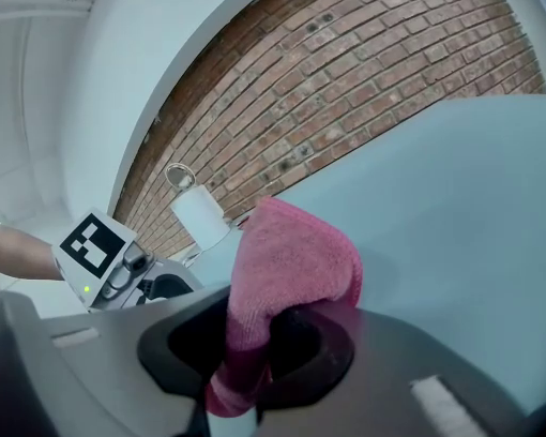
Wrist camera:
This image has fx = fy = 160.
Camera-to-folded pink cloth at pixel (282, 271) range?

About 3.4 in from the camera.

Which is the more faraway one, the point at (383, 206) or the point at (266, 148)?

It's the point at (266, 148).

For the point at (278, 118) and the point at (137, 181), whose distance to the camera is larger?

The point at (137, 181), by depth.

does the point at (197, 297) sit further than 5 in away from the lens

no

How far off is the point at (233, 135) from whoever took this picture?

The depth is 23.2 in.

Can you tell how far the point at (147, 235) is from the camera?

About 44.9 in.

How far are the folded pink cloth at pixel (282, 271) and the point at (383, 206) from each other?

Estimated: 7.0 in.

